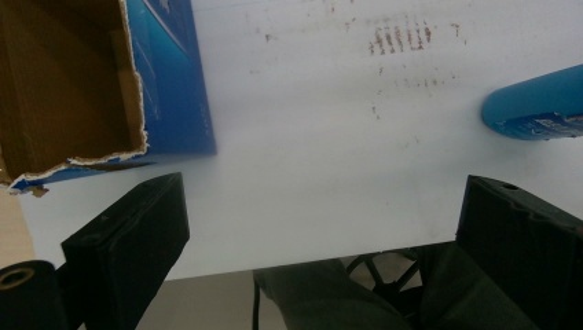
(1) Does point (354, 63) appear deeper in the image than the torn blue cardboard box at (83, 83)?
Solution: yes
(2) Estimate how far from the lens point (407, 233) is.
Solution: about 34.5cm
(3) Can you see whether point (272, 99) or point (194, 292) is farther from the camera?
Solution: point (194, 292)
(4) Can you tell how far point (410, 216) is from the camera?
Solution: about 34.4cm
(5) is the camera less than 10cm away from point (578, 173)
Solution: no
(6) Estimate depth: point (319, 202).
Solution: about 34.1cm
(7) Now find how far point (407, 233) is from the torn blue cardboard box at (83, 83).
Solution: about 36.6cm
